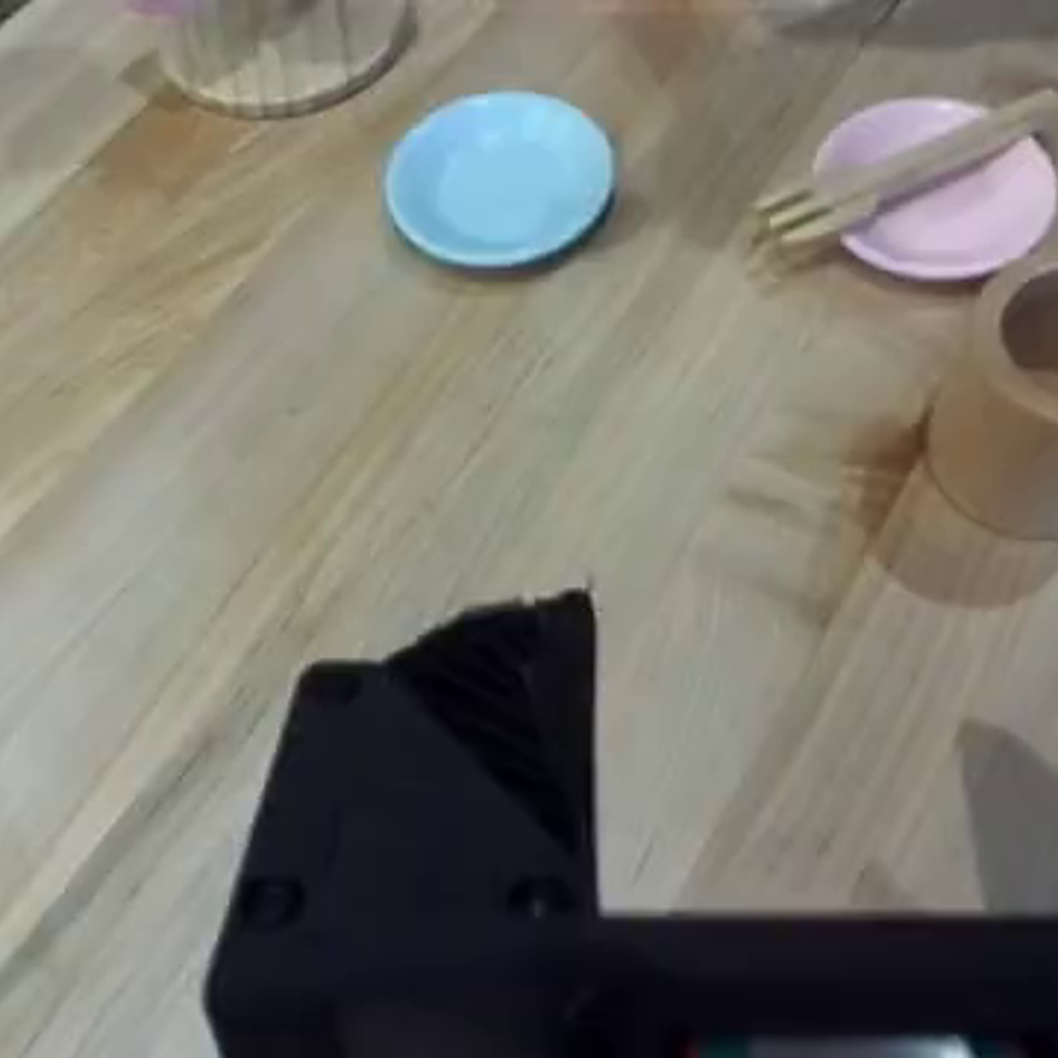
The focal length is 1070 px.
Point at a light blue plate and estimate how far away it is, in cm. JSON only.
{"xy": [498, 177], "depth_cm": 37.9}
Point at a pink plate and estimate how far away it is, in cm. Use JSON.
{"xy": [962, 230], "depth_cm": 35.4}
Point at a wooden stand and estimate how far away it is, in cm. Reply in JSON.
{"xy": [1047, 436], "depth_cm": 26.6}
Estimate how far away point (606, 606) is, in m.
0.306
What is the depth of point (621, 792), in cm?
28.2
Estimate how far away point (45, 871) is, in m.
0.281
